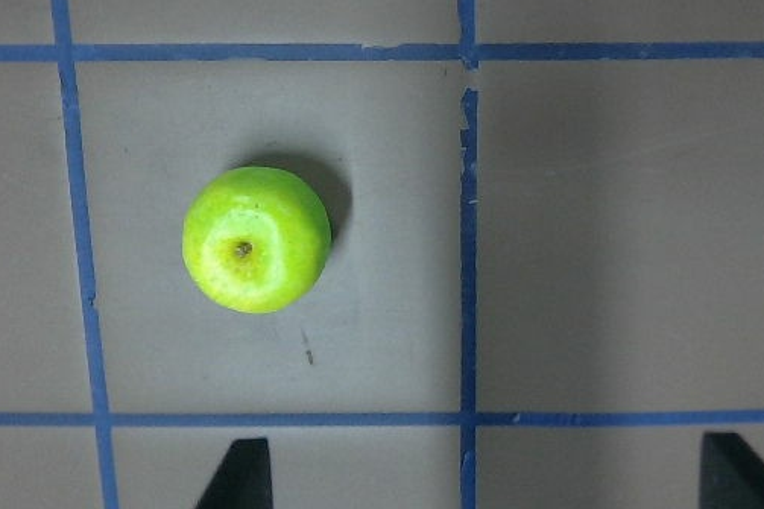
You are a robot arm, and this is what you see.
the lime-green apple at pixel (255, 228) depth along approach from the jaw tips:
8.6 in
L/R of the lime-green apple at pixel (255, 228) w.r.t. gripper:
left
